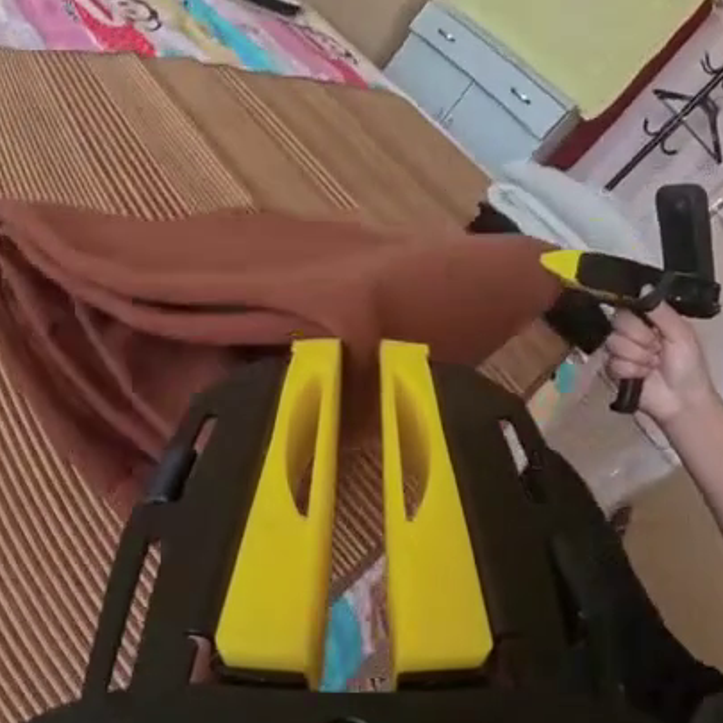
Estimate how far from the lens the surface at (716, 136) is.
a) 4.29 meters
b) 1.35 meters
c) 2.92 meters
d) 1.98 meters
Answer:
d
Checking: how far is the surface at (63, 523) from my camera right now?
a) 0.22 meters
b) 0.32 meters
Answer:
b
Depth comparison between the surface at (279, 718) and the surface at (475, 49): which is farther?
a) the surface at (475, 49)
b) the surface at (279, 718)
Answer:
a
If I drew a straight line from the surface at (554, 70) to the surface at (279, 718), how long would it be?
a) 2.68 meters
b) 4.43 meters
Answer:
a
